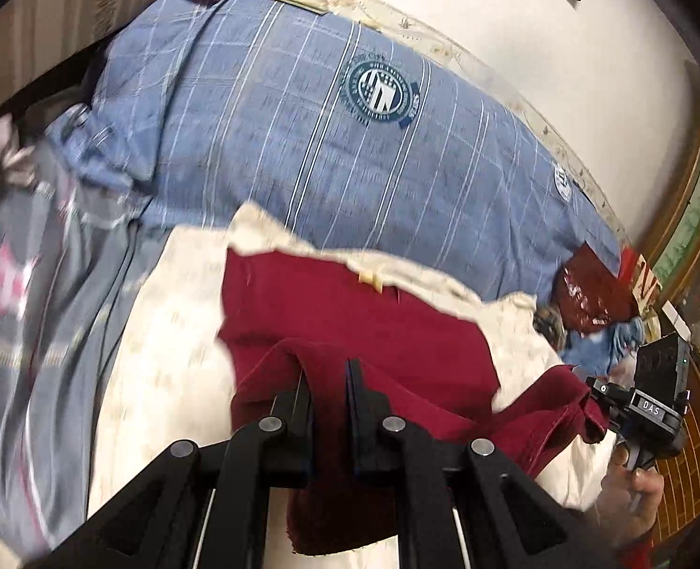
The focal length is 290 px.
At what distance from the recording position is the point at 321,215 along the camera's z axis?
0.466m

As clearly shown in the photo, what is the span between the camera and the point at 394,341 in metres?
0.345

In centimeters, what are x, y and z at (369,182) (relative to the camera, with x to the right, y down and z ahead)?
(3.5, -17.5, 47.6)

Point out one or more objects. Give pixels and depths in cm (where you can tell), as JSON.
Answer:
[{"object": "cream floral pillow", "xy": [171, 361], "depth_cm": 22.3}, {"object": "dark red bag", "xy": [590, 291]}, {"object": "blue plaid quilt", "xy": [345, 140], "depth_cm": 43.8}, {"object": "dark red garment", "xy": [345, 314], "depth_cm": 34.0}, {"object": "grey star-print quilt", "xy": [25, 286]}]

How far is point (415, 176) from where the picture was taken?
19.45 inches

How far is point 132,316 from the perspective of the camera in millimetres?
242

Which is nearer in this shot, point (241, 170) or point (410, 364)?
point (410, 364)

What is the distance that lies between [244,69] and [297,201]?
24.6cm

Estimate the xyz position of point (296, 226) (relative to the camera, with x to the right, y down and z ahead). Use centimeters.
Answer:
(-8.6, -9.4, 46.3)

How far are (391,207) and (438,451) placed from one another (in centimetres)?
47.1

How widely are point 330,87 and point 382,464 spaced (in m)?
0.499

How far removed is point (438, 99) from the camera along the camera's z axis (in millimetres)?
452

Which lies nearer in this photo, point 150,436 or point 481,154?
point 150,436

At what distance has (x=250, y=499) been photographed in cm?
4.7

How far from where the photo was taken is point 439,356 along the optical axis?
361 mm

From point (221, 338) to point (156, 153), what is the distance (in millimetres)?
311

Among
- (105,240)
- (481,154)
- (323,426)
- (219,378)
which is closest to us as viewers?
(323,426)

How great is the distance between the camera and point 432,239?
54.2cm
